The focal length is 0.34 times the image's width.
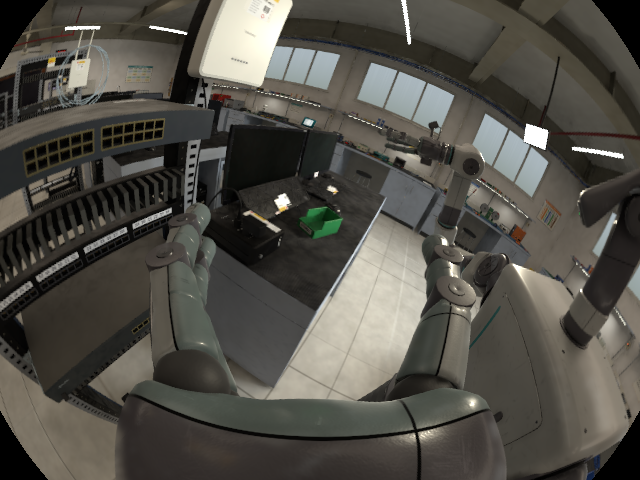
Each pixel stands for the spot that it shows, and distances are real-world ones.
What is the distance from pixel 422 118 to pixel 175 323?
448.2 cm

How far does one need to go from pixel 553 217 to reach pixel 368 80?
4.835 metres

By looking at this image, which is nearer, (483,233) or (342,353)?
(342,353)

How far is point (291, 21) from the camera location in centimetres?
316.1

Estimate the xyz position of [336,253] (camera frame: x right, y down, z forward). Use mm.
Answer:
(65, 53, 858)

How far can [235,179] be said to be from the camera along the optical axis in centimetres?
76.3

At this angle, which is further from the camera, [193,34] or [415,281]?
[415,281]

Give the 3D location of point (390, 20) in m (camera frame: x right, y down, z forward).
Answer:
(1.206, -3.756, 2.237)

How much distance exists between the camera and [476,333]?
31.4 cm

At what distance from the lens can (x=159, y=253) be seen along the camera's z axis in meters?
0.066

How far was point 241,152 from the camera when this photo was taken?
28.27 inches

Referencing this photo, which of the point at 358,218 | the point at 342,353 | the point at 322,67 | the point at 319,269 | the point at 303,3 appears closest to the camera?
the point at 319,269

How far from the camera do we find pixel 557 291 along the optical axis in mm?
209

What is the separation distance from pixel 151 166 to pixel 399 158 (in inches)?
141.20

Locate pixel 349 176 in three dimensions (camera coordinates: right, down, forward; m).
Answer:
(0.610, -1.313, 4.362)

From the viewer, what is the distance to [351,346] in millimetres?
1417

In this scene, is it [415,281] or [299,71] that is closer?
[415,281]

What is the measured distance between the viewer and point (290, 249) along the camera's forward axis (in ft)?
2.571

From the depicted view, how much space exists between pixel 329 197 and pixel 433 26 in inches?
139.44

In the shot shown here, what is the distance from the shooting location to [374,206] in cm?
147.9

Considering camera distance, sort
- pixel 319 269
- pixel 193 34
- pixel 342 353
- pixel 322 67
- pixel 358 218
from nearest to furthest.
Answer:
pixel 193 34 < pixel 319 269 < pixel 358 218 < pixel 342 353 < pixel 322 67

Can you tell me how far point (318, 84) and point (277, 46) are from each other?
162.8 cm

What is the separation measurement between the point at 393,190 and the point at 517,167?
2.733 meters
